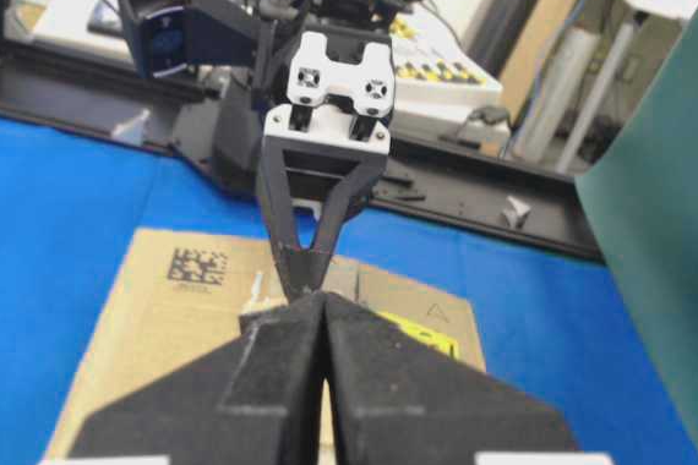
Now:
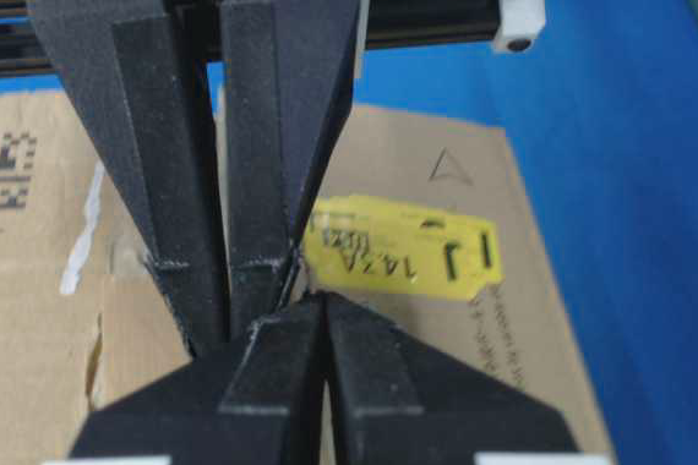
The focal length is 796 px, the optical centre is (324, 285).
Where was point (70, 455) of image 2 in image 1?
on the gripper
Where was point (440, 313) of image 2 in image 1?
hidden
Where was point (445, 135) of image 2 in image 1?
[436, 297]
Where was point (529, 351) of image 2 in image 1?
hidden
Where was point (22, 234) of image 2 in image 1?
[220, 295]
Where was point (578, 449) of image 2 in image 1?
on the gripper
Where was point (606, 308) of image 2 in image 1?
hidden
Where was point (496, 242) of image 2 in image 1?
[458, 349]
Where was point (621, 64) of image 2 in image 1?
[559, 308]
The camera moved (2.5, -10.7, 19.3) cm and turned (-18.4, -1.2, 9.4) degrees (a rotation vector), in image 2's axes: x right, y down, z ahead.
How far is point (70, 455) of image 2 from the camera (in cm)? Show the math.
In image 1: it moves with the camera, so can't triangulate
Estimated depth ≈ 8.7 cm
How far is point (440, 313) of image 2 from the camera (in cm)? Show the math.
In image 1: hidden, so can't triangulate
Estimated depth ≈ 22.1 cm
